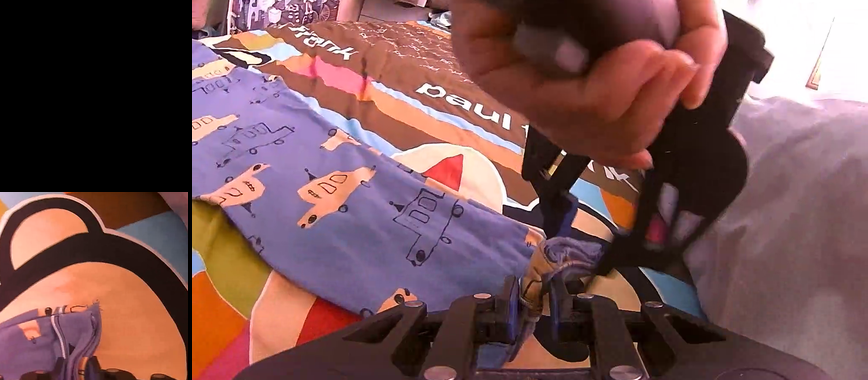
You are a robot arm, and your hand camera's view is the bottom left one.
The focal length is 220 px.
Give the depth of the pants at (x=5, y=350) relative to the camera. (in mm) 163 millimetres
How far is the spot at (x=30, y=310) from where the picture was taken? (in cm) 18.0 centimetres
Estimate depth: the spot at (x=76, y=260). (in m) 0.205 metres
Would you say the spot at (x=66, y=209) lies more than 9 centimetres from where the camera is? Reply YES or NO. YES
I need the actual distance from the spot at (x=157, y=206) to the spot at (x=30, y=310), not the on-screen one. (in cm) 18.0 centimetres
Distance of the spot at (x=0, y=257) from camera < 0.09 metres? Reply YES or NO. NO
